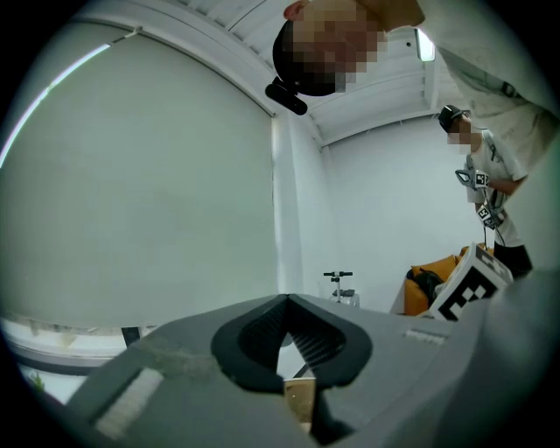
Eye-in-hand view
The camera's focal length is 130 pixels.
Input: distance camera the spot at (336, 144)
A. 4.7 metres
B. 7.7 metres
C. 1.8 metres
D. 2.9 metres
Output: C. 1.8 metres
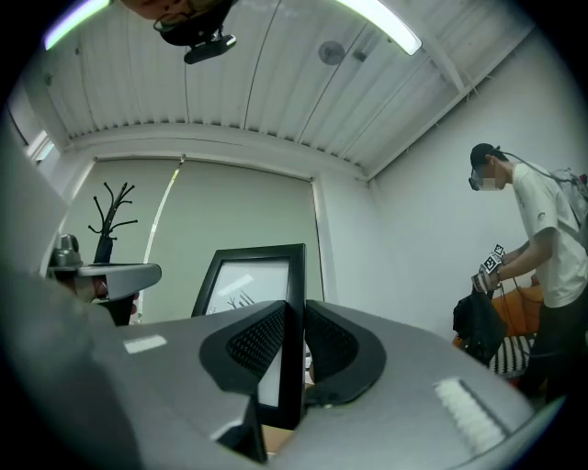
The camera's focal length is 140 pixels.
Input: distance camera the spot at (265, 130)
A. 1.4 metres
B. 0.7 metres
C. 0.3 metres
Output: A. 1.4 metres
